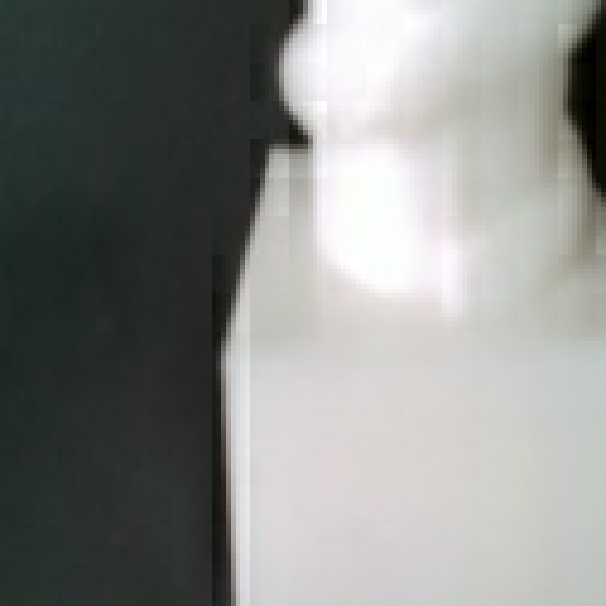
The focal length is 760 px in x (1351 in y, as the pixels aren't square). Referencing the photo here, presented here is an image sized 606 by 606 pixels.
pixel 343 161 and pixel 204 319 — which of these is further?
pixel 204 319

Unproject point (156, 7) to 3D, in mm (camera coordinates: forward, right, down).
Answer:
(79, -15, -17)

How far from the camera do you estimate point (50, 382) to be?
0.090 m

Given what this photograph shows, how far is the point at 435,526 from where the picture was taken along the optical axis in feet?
0.165

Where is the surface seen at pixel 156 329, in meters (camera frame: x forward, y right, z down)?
(0.086, -0.016, 0.002)

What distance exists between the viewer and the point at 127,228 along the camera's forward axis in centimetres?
8.5

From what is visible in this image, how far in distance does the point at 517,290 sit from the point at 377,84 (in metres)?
0.013

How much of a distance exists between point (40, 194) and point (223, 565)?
31mm

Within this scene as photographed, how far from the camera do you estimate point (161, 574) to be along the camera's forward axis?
3.65 inches

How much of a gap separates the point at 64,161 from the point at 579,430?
0.189ft

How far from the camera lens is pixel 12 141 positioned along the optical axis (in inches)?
3.32

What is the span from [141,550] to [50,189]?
0.085 feet

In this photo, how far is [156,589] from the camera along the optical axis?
9.3cm

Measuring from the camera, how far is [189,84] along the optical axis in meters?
0.080

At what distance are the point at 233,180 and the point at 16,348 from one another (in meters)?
0.028

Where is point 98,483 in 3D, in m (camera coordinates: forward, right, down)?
(0.092, -0.024, 0.012)

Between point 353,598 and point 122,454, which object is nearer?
point 353,598

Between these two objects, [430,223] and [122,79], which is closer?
[430,223]

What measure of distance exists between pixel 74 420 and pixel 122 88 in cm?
2.3

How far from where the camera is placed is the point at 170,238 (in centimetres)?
8.4

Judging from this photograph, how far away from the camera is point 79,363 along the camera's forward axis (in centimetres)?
8.9
